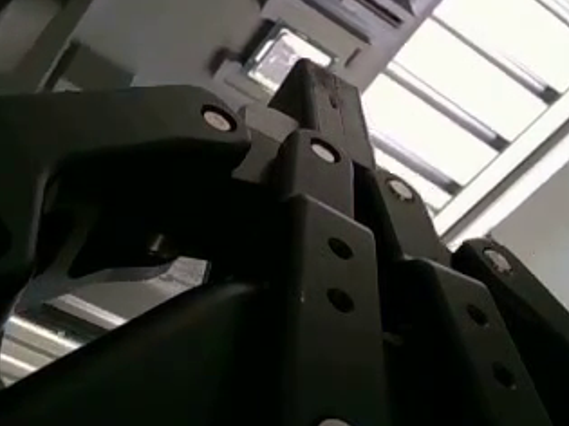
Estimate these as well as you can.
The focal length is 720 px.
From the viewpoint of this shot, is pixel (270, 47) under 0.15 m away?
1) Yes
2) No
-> 2
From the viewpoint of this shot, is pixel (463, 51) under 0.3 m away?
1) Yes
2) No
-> 2
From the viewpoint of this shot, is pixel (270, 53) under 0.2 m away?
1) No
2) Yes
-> 1
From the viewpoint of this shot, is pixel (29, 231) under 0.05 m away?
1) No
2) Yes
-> 1
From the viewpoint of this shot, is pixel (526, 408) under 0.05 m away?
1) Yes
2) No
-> 2
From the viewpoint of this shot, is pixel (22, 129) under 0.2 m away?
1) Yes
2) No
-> 1
